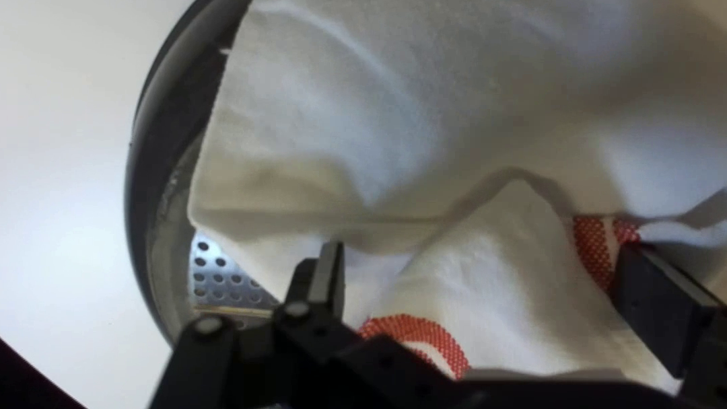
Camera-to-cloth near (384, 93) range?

around 5.5 inches

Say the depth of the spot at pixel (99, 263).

around 12.1 inches

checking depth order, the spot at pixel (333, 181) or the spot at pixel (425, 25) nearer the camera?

the spot at pixel (425, 25)

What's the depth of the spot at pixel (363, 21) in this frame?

around 5.3 inches

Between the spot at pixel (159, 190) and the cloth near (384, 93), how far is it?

around 4.2 inches

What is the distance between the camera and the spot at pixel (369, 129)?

around 5.7 inches

